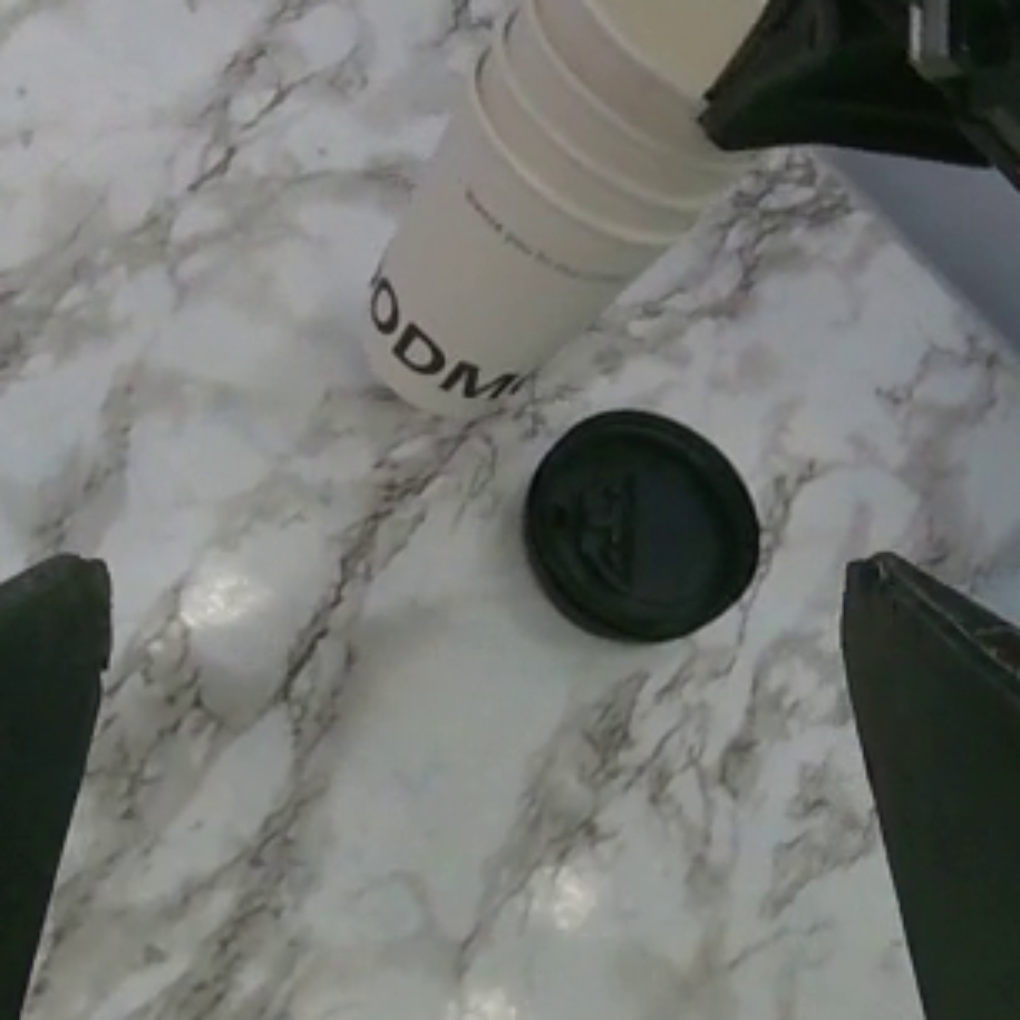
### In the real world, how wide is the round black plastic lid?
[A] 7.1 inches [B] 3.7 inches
[B] 3.7 inches

